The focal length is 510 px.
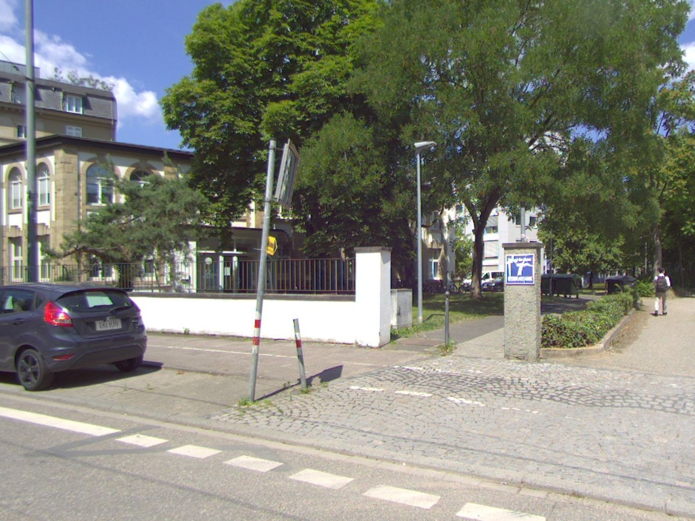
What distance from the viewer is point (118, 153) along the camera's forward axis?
27635 mm

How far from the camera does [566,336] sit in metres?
8.83

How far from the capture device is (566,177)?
14379 millimetres

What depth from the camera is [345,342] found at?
10.4 m

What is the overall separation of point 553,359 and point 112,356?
6.98m

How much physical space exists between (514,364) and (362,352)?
277 cm

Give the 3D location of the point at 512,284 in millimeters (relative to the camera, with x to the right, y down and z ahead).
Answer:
(2869, 400, 8656)

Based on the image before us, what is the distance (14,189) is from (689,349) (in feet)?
103

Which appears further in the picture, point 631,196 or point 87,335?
point 631,196

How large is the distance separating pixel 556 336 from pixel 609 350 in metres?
0.98

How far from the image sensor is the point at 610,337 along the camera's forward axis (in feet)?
33.7

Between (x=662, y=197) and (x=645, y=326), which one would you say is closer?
(x=645, y=326)

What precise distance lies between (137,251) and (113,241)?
1129 mm

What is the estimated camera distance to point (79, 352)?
757 cm

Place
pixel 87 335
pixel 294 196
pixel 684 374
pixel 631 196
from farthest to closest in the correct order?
pixel 294 196, pixel 631 196, pixel 87 335, pixel 684 374

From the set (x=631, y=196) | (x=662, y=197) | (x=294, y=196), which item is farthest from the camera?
(x=662, y=197)

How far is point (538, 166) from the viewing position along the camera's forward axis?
14.3 meters

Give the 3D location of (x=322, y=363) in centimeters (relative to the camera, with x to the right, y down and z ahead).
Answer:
(-39, 162, 840)

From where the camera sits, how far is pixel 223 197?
22.4 m

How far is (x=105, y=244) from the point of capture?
20.1m

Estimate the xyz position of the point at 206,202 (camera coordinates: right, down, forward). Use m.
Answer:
(-5.99, -2.41, 22.86)

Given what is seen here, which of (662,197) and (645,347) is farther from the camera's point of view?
(662,197)

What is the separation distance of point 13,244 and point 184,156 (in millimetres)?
10059
